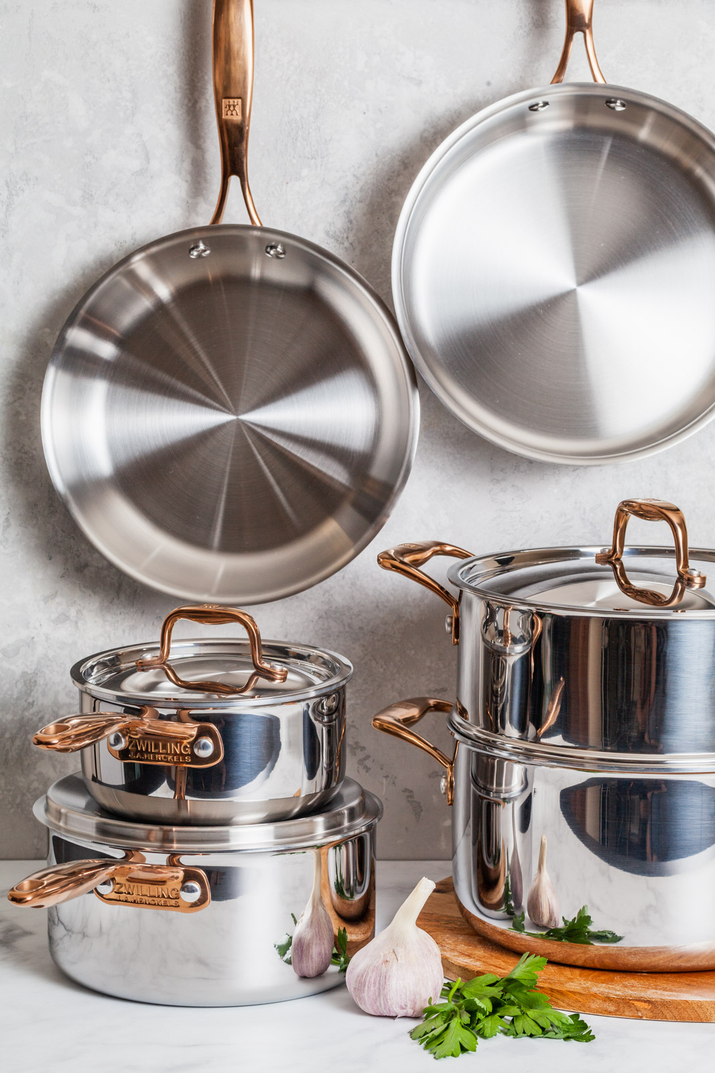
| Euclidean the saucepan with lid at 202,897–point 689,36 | 69 cm |
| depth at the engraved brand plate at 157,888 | 92 cm |
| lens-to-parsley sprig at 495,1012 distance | 91 cm |
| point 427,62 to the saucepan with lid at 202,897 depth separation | 20 cm |
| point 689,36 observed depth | 112 cm |
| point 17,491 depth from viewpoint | 114 cm |
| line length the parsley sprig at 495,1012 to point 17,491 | 50 cm |
